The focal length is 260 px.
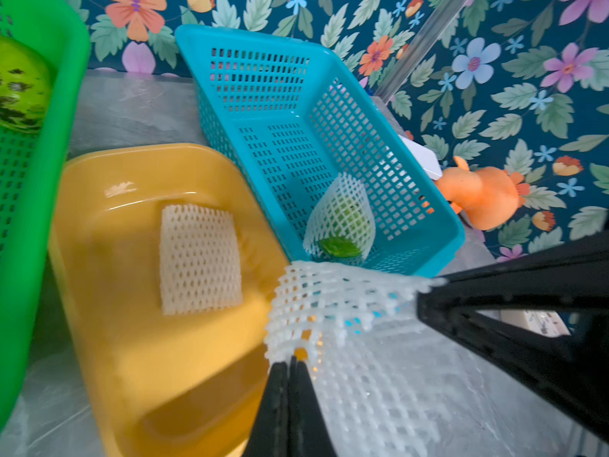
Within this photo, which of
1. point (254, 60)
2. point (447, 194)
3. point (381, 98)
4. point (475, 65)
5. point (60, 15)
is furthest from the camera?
point (381, 98)

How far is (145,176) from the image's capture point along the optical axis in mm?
253

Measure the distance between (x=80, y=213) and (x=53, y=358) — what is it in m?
0.12

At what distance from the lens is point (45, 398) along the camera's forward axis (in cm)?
17.6

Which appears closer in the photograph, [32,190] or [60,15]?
[32,190]

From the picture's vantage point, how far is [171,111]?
13.84 inches

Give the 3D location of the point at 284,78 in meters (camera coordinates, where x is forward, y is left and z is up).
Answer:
(0.400, 0.032, 0.220)

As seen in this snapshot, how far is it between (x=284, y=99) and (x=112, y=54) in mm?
249

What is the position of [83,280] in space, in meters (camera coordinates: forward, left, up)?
(0.210, 0.190, -0.042)

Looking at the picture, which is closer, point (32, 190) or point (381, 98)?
point (32, 190)

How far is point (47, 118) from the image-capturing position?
17.1 cm

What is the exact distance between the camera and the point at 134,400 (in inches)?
7.68

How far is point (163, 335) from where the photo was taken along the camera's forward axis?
22.4 cm

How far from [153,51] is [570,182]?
2.536ft

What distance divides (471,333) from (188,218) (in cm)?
23.9

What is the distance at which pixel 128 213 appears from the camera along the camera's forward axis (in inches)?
10.06

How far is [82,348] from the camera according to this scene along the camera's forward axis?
147 millimetres
